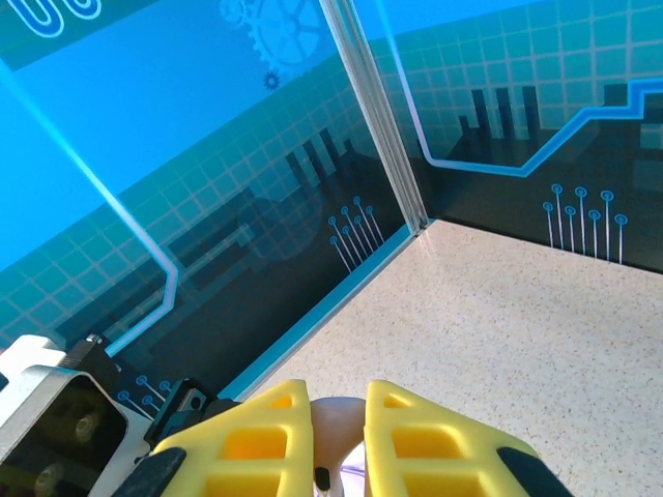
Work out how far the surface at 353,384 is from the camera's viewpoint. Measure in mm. 669 millimetres
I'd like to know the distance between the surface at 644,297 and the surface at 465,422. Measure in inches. 26.2 inches
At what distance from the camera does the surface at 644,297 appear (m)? 0.580 metres
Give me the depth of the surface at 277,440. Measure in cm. 7.1 centimetres
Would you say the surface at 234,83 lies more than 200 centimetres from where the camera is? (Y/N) N
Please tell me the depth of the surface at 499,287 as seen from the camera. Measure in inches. 27.7 inches
